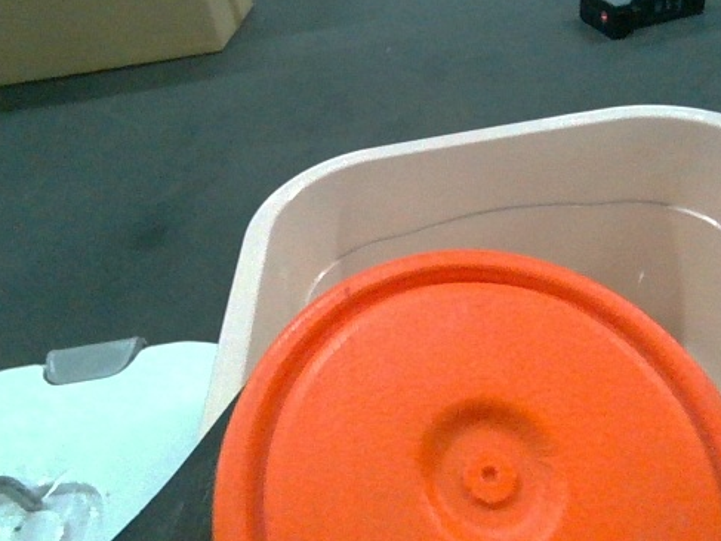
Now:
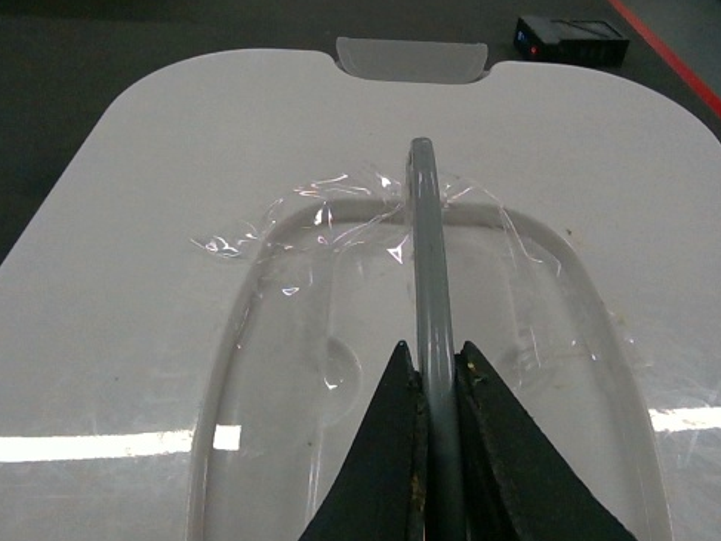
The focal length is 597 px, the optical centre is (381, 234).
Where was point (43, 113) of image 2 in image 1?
[138, 175]
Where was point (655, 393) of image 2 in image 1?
out of view
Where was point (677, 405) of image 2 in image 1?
out of view
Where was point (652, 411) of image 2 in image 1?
out of view
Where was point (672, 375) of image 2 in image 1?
out of view
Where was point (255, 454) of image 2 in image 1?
hidden
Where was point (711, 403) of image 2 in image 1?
out of view
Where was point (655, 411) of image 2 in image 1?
out of view
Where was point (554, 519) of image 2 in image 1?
on the gripper
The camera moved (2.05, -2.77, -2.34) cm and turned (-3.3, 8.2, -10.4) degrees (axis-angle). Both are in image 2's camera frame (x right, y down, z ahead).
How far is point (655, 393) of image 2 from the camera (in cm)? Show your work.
Match in image 1: out of view, so can't triangulate
Estimated depth ≈ 13.7 cm
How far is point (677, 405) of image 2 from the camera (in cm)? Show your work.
Match in image 1: out of view, so can't triangulate
Estimated depth ≈ 13.5 cm
